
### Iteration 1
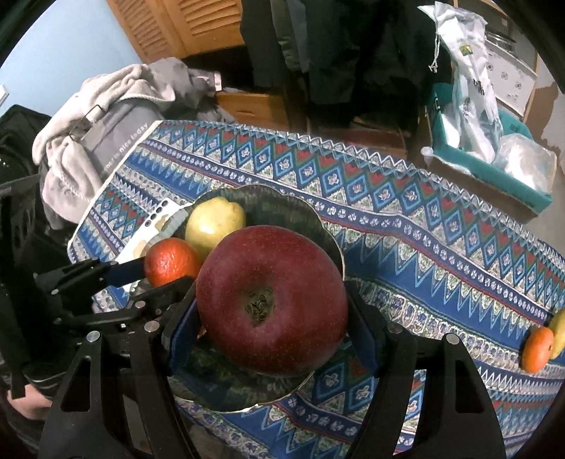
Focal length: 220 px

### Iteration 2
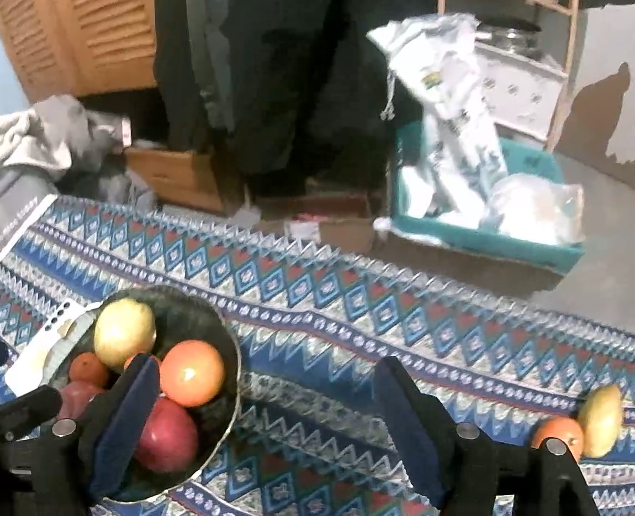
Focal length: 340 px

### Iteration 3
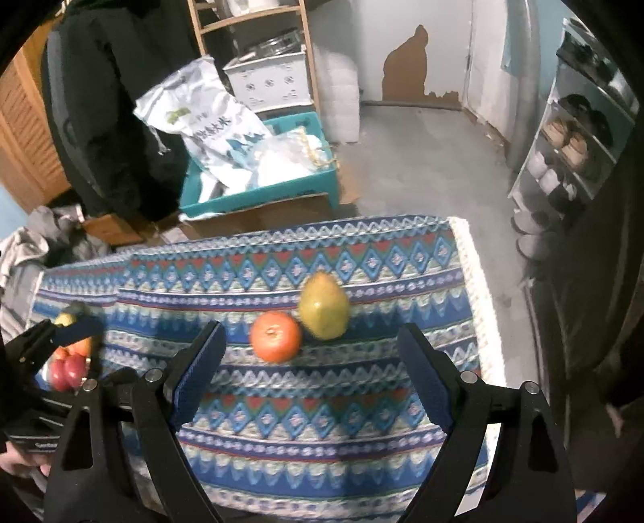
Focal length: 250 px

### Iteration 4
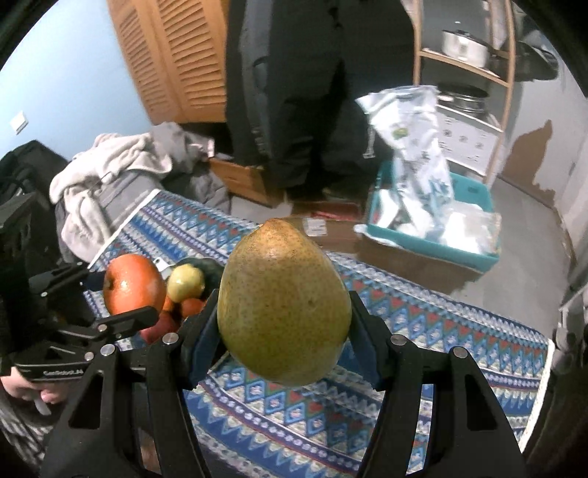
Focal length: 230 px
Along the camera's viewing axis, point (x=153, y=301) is 14.9 cm out.
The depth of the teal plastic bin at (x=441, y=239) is 42.8 cm.
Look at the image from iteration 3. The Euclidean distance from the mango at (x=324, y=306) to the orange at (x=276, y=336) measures 6.5 cm.
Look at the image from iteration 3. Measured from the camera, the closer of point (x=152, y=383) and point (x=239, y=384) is point (x=152, y=383).
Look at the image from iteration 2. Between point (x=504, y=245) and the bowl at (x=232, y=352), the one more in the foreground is the bowl at (x=232, y=352).
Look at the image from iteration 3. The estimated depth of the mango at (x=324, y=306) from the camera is 27.3 cm.
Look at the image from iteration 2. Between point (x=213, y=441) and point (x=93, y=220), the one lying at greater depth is point (x=93, y=220).
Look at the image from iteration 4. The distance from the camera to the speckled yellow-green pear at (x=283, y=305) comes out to 7.5 cm.
